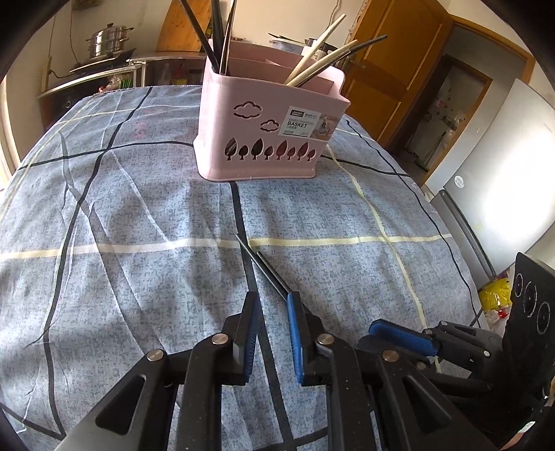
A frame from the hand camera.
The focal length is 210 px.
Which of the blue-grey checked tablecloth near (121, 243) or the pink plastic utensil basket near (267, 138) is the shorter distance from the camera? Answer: blue-grey checked tablecloth
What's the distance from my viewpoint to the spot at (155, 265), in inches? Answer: 5.4
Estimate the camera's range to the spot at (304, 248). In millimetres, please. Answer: 187
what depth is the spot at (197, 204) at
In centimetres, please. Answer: 17.9
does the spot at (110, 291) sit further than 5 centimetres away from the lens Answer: yep
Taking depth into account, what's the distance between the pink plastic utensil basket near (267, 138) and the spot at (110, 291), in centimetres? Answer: 19.3
